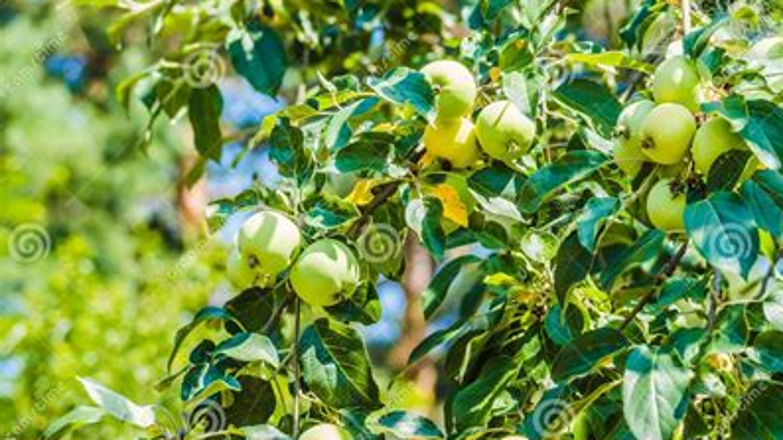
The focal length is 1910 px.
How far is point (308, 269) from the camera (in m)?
1.427
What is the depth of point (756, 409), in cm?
133.4
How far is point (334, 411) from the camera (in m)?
1.454
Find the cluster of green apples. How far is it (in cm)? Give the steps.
Location: (288, 253)
Opposite edges: (237, 241), (359, 281)
Span in the image = √((359 − 237)² + (281 − 241)²) = 128 px
Physical span ≈ 9.7 cm
Depth = focal length × physical span ÷ span in the image = 1910 × 9.7 ÷ 128 = 144.7 cm
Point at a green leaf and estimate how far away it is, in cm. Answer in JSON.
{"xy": [653, 395], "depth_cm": 124.9}
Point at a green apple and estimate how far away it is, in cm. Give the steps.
Location: (632, 137)
Opposite edges: (626, 174), (638, 101)
Span in the image = √((638 − 626)² + (174 − 101)²) = 74 px
Physical span ≈ 5.3 cm
Depth = focal length × physical span ÷ span in the image = 1910 × 5.3 ÷ 74 = 136.8 cm
